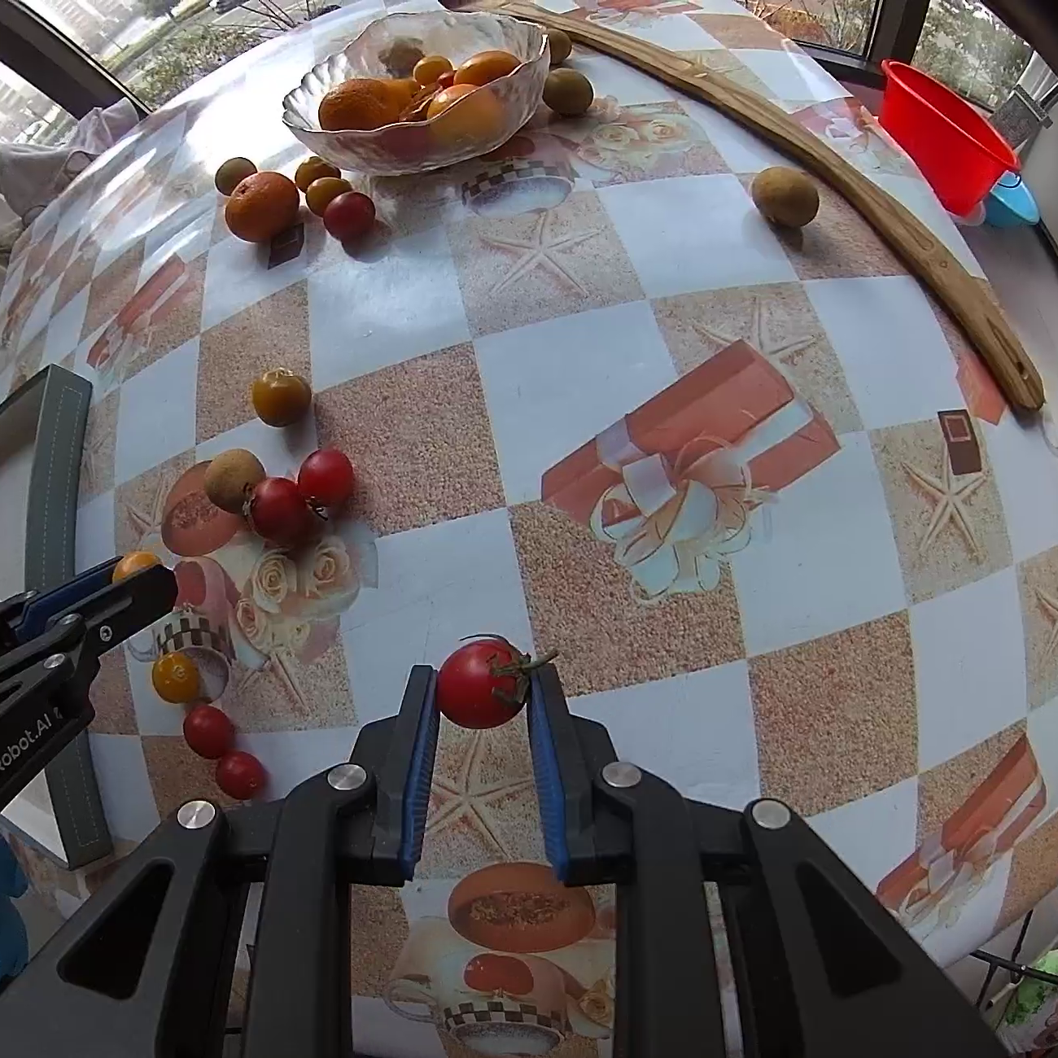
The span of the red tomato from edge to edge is 2.0 cm.
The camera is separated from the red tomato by 10.6 cm.
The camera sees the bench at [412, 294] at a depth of 17.6 cm.
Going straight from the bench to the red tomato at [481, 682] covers 15.0 cm.
